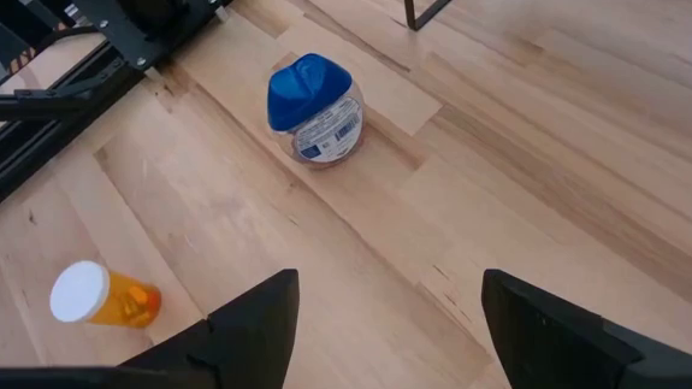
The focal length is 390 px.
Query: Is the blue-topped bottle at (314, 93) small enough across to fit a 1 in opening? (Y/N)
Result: N.
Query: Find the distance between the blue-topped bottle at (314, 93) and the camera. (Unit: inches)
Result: 10.7 in.
